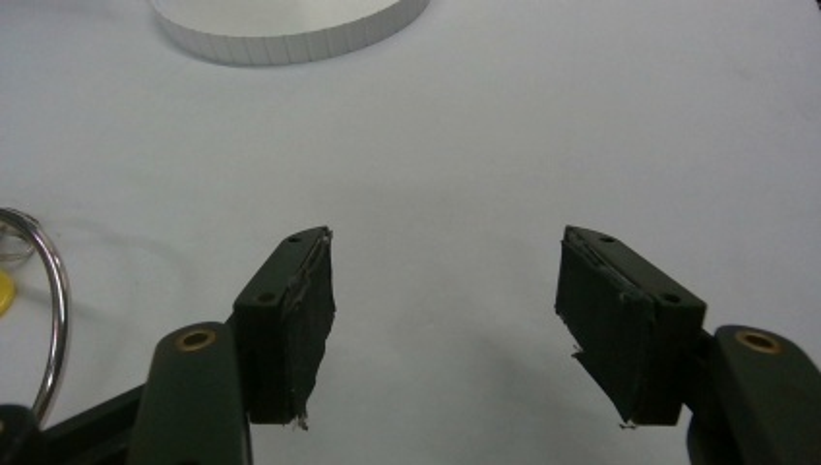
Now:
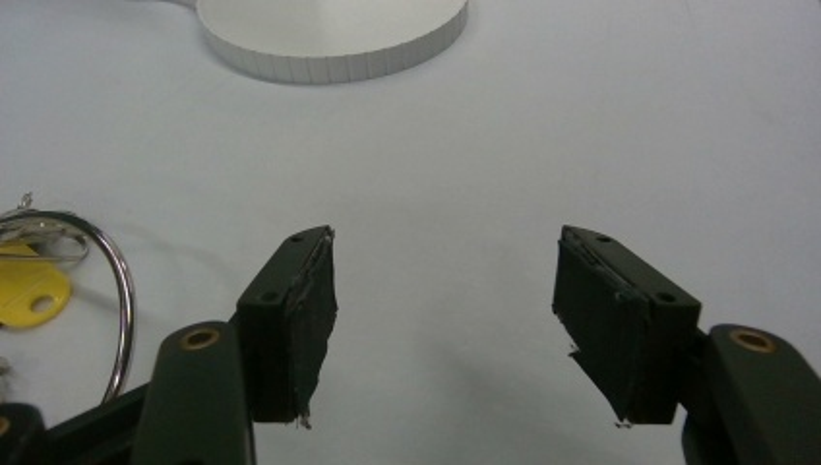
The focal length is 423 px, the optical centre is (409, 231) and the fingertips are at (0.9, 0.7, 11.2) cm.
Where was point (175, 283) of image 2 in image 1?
[127, 278]
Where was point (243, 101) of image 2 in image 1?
[199, 87]
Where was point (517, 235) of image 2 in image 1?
[499, 222]
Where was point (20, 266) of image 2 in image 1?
out of view
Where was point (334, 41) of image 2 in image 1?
[291, 18]
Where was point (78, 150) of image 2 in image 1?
[24, 145]
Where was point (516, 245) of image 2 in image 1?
[497, 232]
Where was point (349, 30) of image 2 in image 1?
[307, 6]
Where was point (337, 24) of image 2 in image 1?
[296, 1]
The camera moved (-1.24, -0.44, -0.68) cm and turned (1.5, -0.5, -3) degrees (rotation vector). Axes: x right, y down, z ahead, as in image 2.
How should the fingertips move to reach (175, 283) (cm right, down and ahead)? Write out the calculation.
In image 1: (127, 278)
Lens distortion: small
Without the rotation = (127, 278) rotated by (-1.5, 0.5, 3) degrees = (129, 274)
Shift in x = 129 - 175 = -46 px
Pixels from centre = 129 - 409 = -280 px
Depth = (focal length * move right - pixels from centre * move ahead) / shift = (423 * (-1.24) - (-280) * (-0.68)) / (-46) = (-524.52 - 190.4) / (-46) = -714.92 / (-46) = 15.5 cm
Right of the camera = (x - centre x) * depth / focal length = (175 - 409) * 15.5 / 423 = -8.6 cm
Down from the camera = (y - centre y) * depth / focal length = (283 - 231) * 15.5 / 423 = 1.9 cm
Offset = (right, down, depth) - fingertips = (-8.6, 1.9, 15.5) - (0.9, 0.7, 11.2) = (-9.5, 1.2, 4.3) cm
If I closed now, would that point be between the fingertips? no
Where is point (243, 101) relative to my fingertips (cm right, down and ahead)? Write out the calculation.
In image 1: (199, 87)
Lens distortion: small
Without the rotation = (199, 87) rotated by (-1.5, 0.5, 3) degrees = (213, 89)
Shift in x = 213 - 243 = -30 px
Pixels from centre = 213 - 409 = -196 px
Depth = (focal length * move right - pixels from centre * move ahead) / shift = (423 * (-1.24) - (-196) * (-0.68)) / (-30) = (-524.52 - 133.28) / (-30) = -657.8 / (-30) = 21.9 cm
Right of the camera = (x - centre x) * depth / focal length = (243 - 409) * 21.9 / 423 = -8.6 cm
Down from the camera = (y - centre y) * depth / focal length = (101 - 231) * 21.9 / 423 = -6.7 cm
Offset = (right, down, depth) - fingertips = (-8.6, -6.7, 21.9) - (0.9, 0.7, 11.2) = (-9.5, -7.4, 10.7) cm
If I closed now, would that point be between the fingertips? no
